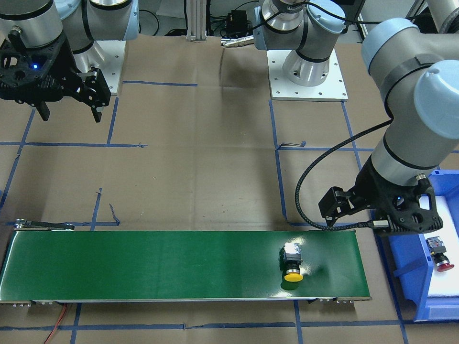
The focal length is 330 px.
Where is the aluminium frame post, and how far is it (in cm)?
(196, 9), 108.7 cm
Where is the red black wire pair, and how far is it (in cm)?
(65, 306), 73.5 cm
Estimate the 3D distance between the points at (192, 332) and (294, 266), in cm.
26.6
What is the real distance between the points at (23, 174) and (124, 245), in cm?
39.0
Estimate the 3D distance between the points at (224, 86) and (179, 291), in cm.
67.4
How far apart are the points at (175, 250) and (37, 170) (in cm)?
46.4
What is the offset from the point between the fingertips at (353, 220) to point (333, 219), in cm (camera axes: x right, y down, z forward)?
-4.8, -0.7, -3.6
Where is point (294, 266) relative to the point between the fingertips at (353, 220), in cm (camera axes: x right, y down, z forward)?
-8.0, 11.6, 11.8
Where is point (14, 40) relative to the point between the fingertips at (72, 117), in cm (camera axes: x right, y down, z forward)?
0.1, -7.0, -17.3
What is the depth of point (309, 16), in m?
0.929
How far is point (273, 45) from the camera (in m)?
0.961
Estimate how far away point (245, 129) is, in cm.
101.8
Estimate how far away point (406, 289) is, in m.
0.780
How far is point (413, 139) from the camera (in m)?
0.379
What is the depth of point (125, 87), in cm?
107.7
